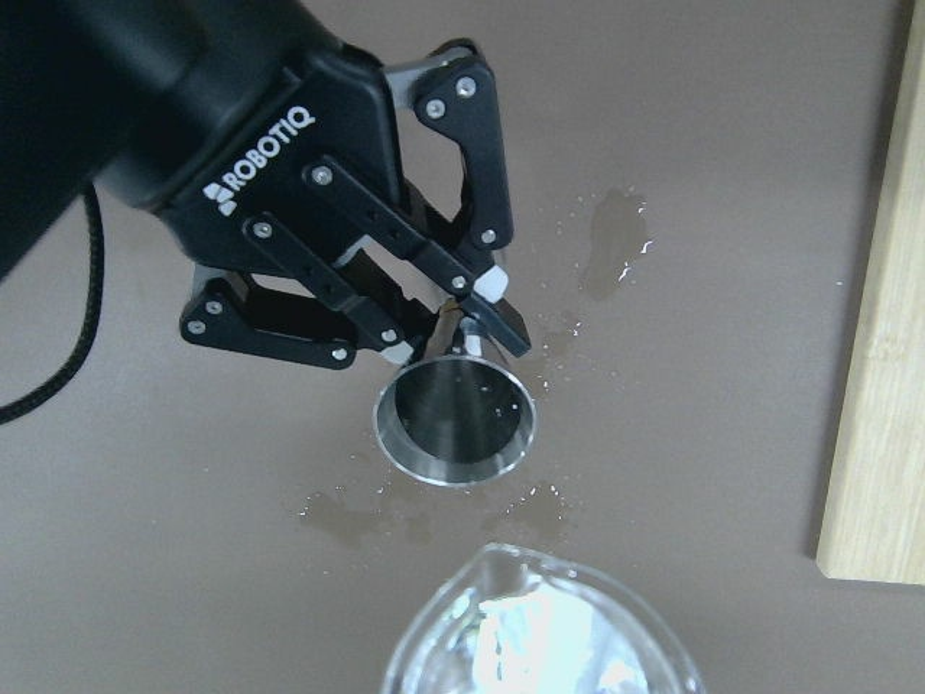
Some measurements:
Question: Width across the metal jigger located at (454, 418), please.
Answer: Approximately 1.8 inches.

